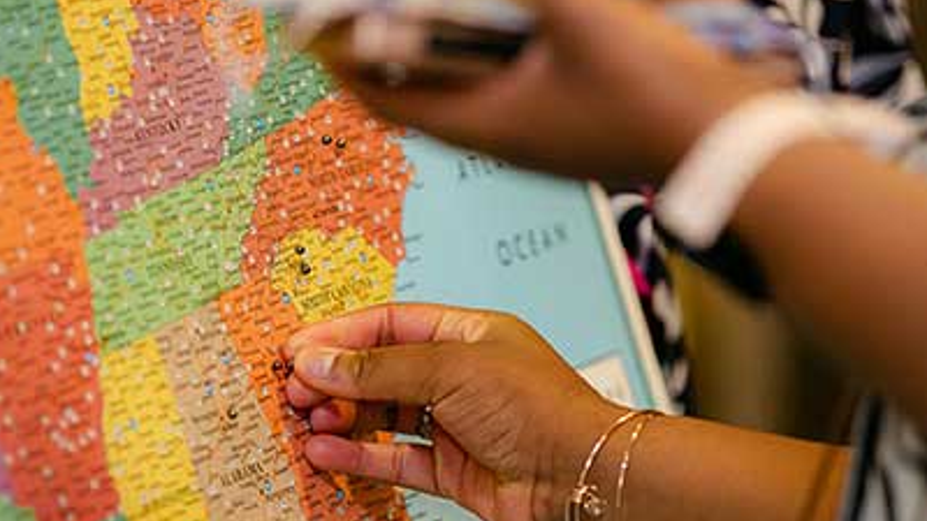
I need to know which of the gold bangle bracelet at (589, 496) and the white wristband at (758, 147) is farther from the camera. gold bangle bracelet
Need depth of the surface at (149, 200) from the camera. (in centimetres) 105.8
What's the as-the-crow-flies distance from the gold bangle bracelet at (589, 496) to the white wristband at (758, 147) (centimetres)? 34.3
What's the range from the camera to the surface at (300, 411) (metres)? 1.108
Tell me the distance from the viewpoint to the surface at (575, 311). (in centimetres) 124.2
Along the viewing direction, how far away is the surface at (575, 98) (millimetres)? 750
